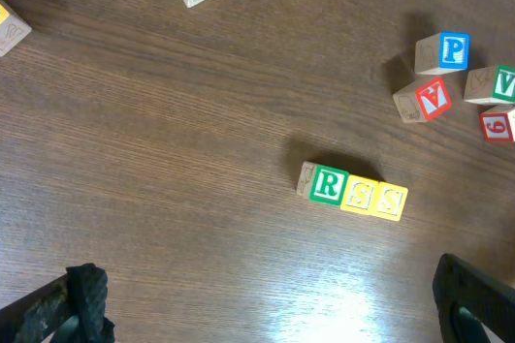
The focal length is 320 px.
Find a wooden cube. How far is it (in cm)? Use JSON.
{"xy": [422, 100], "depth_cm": 27.3}
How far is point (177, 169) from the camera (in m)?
0.261
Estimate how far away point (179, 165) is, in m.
0.261
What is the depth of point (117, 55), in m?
0.240
